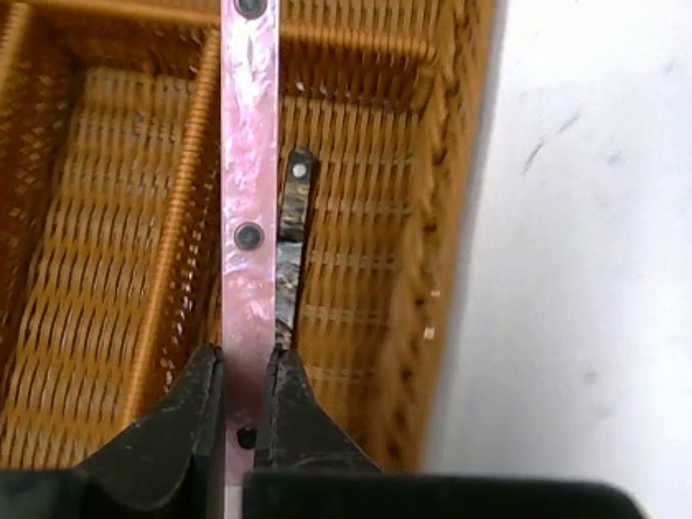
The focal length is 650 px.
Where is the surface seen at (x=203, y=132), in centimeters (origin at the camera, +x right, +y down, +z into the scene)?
(-5.5, -4.9, 24.7)

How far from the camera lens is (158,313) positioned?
0.762 ft

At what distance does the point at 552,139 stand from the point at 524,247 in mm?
52

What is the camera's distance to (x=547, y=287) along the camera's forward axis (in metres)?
0.29

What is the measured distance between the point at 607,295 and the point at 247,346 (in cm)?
20.8

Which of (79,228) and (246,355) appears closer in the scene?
(246,355)

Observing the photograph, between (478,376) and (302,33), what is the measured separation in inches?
6.30

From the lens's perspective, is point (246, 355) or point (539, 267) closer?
point (246, 355)

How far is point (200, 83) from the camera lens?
0.25m

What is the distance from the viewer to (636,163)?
30.3 cm

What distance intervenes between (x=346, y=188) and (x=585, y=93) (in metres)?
0.12

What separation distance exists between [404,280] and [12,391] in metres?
0.18

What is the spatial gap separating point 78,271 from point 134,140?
66 millimetres

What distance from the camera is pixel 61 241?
28.4 cm

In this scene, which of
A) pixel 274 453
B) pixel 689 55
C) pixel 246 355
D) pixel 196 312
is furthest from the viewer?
pixel 689 55

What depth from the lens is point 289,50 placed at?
0.26 m

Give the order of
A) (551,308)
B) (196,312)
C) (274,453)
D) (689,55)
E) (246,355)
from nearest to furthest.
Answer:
(274,453)
(246,355)
(196,312)
(551,308)
(689,55)

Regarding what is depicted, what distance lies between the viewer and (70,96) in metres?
0.29

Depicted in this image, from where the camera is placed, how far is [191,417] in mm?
96

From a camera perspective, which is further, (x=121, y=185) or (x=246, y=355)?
(x=121, y=185)

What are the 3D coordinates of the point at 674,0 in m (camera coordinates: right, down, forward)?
(0.149, -0.118, 0.316)

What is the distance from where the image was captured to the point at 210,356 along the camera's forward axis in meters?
0.13

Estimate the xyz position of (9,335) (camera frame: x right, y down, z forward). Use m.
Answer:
(-0.149, 0.033, 0.270)
